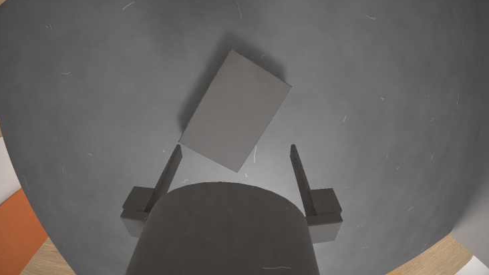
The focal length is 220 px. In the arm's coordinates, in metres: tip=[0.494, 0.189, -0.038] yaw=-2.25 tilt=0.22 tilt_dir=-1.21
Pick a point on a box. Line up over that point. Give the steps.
Box: at (234, 111)
Spot straight below the gripper: (231, 129)
Error right in the image ≈ 0.004 m
Error up in the image ≈ 0.017 m
Image right, in the arm's axes = (cos(yaw), sin(yaw)) = (cos(-2.25), sin(-2.25)) = (-0.628, -0.778)
Image up, in the arm's axes = (-sin(yaw), cos(yaw)) = (0.778, -0.628)
Move = error right × image right + error up × image up = 0.004 × (-0.628, -0.778) + 0.017 × (0.778, -0.628) = (0.011, -0.014) m
New position = tip + move = (0.494, 0.189) + (0.011, -0.014) = (0.505, 0.175) m
Length of the move = √(0.011² + (-0.014)²) = 0.018 m
Lined up before moving (within 0.02 m)? 0.018 < 0.02, so yes
